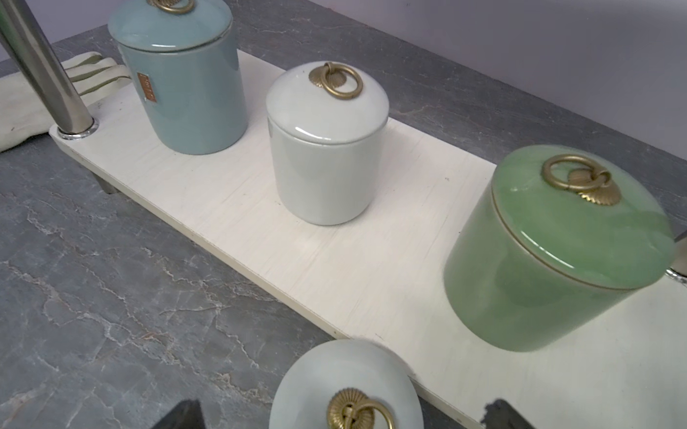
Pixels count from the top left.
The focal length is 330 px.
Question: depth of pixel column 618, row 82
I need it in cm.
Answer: 45.0 centimetres.

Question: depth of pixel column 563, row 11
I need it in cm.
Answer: 44.6 centimetres.

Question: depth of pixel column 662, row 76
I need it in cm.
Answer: 42.3 centimetres.

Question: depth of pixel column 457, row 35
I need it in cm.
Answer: 53.2 centimetres.

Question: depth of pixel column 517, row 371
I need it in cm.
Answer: 19.0 centimetres.

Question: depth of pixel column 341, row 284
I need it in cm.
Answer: 21.5 centimetres.

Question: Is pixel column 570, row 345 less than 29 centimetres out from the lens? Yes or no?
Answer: Yes.

